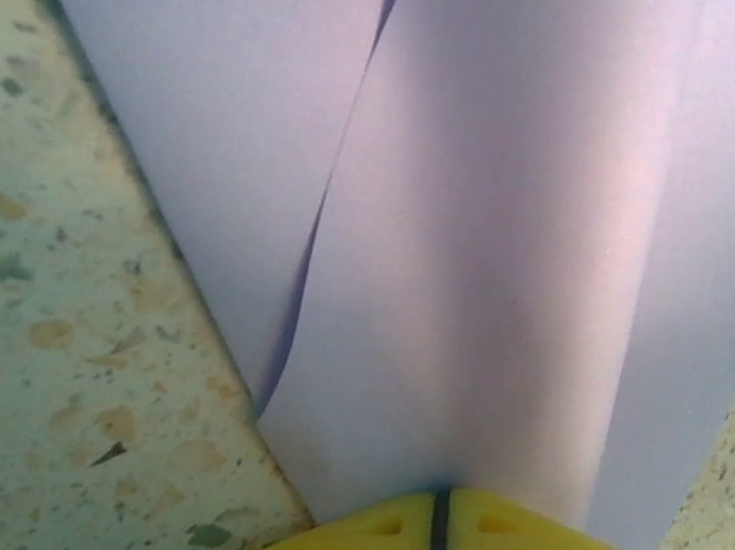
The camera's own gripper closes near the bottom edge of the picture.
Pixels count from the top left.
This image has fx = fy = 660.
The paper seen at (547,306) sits 87 millimetres from the camera.
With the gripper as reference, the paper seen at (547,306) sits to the right.
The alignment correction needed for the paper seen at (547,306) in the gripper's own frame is 14 millimetres to the right and 30 millimetres up.
